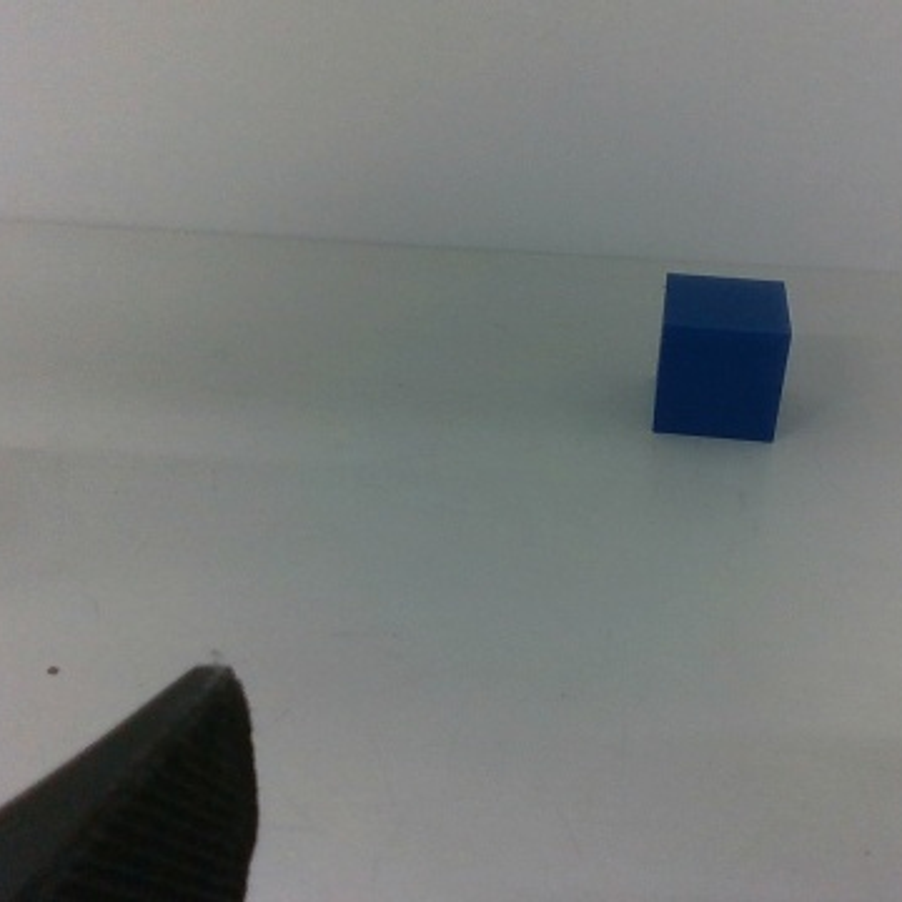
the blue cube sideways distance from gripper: right: 66 mm
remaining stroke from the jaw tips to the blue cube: 341 mm
